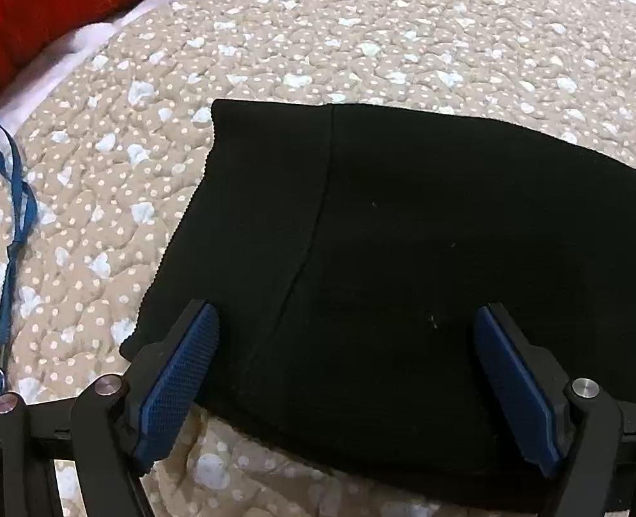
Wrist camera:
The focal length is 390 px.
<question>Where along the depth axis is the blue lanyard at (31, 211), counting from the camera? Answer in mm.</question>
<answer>163</answer>
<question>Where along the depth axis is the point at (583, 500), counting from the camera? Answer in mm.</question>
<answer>44</answer>
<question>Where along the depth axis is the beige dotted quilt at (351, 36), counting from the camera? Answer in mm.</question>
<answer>245</answer>
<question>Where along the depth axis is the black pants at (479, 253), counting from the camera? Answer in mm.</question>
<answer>134</answer>
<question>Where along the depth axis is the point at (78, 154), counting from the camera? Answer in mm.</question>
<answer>188</answer>
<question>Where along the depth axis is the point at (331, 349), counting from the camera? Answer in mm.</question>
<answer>123</answer>
